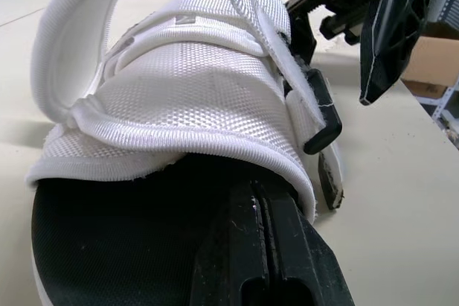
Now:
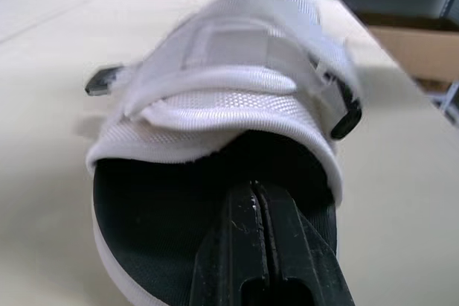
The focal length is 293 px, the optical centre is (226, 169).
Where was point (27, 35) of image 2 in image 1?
[21, 24]
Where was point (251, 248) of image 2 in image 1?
on the gripper
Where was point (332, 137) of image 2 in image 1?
on the gripper
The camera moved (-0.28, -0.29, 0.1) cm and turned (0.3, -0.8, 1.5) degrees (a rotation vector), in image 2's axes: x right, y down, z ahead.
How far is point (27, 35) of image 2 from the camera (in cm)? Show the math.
Same point in image 1: (21, 24)
Lens distortion: too large to triangulate
Depth ≈ 27.1 cm
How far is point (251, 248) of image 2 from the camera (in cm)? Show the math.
Same point in image 1: it moves with the camera, so can't triangulate
Depth ≈ 6.1 cm
